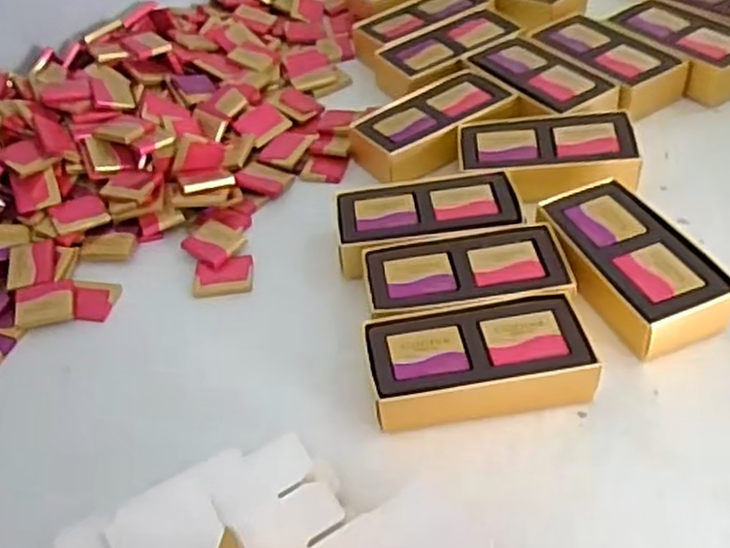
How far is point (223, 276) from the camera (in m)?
0.508
